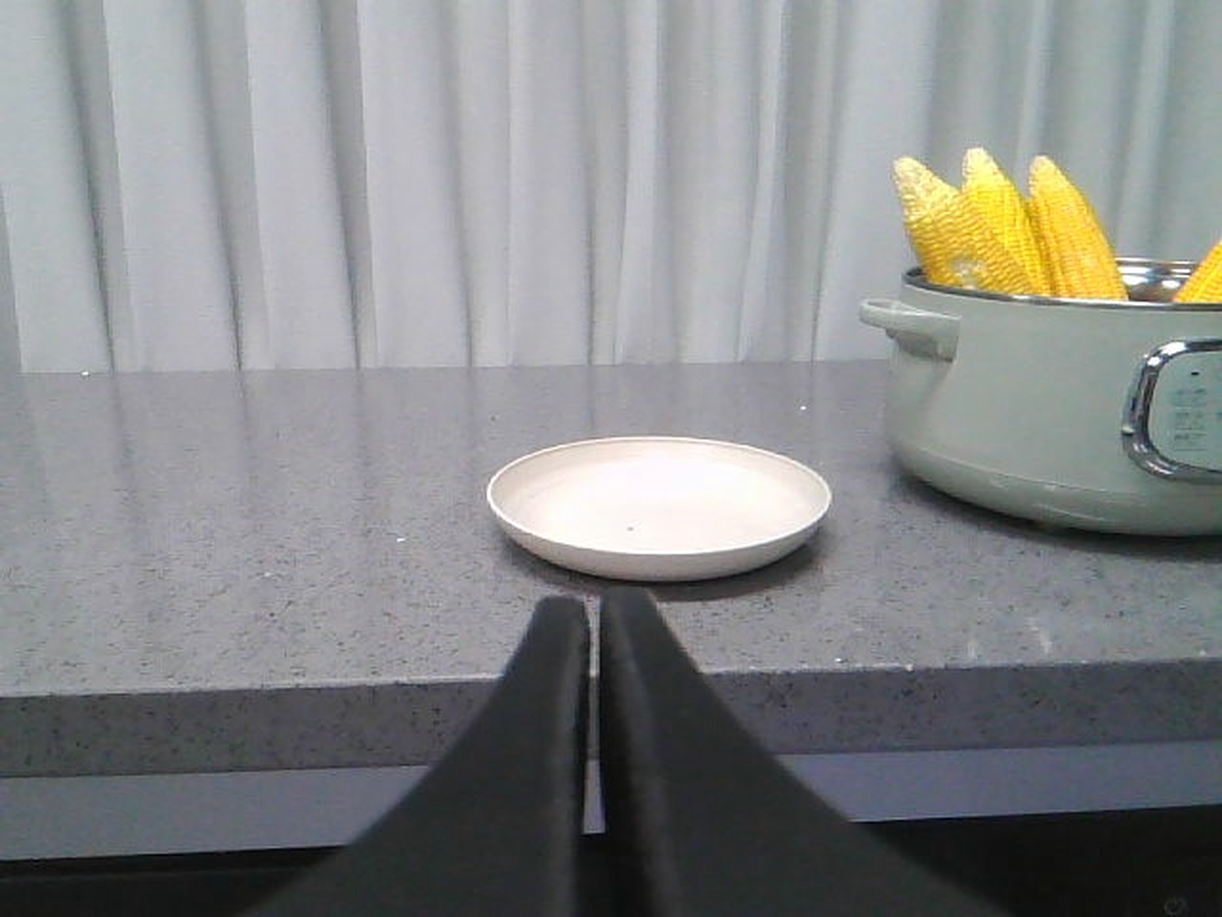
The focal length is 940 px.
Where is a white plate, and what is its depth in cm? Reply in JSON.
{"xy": [634, 507], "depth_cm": 57.4}
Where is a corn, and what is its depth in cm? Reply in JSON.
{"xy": [1075, 247], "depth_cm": 64.4}
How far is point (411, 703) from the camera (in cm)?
40.2
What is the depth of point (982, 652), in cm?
41.7
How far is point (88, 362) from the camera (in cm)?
100.8
